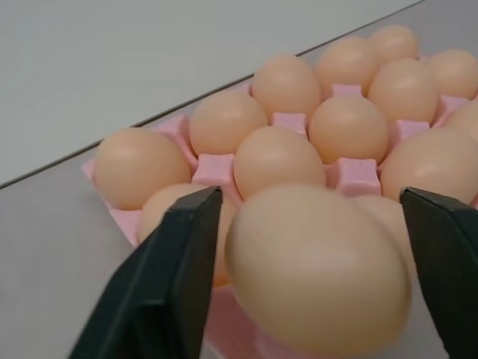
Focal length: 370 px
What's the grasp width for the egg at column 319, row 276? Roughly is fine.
0.05 m

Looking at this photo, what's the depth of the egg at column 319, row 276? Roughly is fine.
0.08 m

